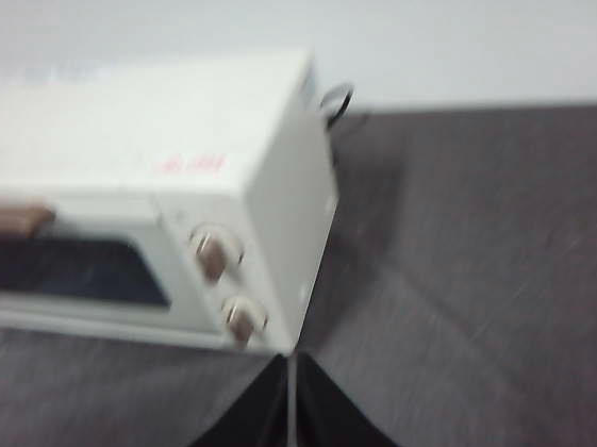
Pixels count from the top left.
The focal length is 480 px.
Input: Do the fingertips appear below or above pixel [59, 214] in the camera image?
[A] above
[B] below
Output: B
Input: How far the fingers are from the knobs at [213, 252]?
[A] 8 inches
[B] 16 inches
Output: A
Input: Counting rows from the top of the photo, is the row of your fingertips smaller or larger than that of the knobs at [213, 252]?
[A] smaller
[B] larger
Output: B
